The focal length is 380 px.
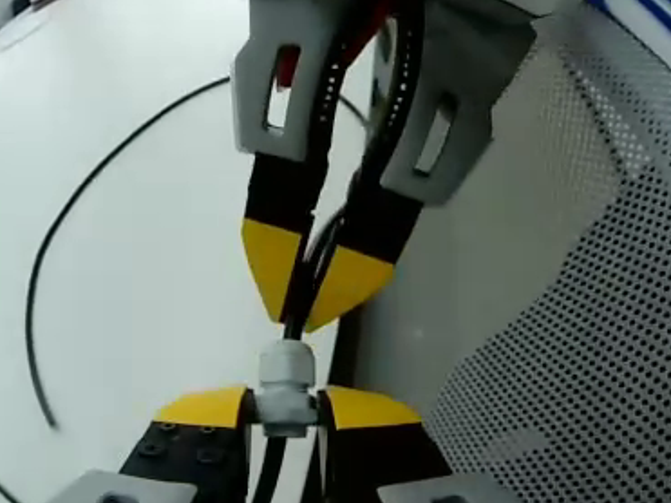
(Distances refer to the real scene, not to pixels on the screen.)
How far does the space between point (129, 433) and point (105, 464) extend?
33 mm

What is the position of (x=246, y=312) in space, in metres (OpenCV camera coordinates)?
(-0.066, 0.046, 0.280)

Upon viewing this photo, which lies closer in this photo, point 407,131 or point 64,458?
point 407,131

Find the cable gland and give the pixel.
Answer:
(281, 386)

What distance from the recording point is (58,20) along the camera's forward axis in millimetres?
645

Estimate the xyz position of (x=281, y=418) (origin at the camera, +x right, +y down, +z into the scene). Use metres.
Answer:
(-0.015, 0.052, 0.109)

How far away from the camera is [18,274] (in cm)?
28.4

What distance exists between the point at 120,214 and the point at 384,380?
280mm

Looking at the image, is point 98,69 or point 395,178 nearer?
point 395,178

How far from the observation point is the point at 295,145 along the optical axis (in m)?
0.11

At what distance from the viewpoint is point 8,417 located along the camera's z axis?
0.21 metres

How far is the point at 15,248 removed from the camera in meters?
0.30

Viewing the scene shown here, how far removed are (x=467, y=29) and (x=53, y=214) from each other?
410 mm

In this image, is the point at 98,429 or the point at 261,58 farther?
the point at 98,429

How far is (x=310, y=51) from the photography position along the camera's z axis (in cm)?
9.7

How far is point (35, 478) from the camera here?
7.49 inches

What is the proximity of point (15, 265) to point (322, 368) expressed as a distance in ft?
1.05

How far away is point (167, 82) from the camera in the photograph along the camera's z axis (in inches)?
17.40
